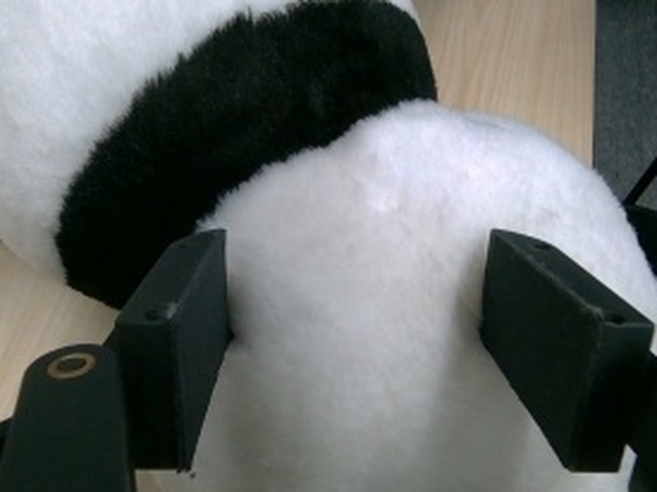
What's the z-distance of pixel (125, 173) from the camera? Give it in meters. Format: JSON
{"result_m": 0.123}
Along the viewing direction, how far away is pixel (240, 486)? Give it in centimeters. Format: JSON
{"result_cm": 11.3}
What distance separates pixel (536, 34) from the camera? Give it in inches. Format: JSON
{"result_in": 11.4}
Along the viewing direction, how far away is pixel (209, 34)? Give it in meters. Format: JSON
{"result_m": 0.117}
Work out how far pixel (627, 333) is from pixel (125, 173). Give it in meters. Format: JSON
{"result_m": 0.107}
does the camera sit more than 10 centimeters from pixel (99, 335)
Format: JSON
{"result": true}
